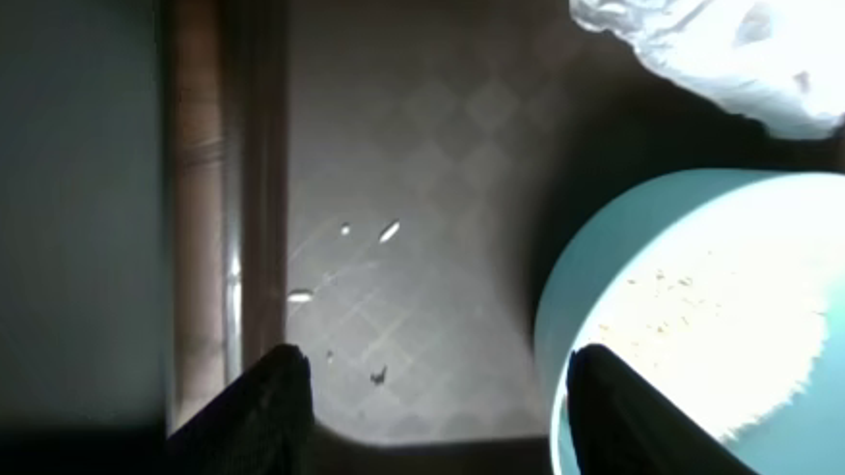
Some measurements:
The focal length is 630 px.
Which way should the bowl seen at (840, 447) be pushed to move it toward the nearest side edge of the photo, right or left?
right
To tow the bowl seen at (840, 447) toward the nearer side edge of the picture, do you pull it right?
yes
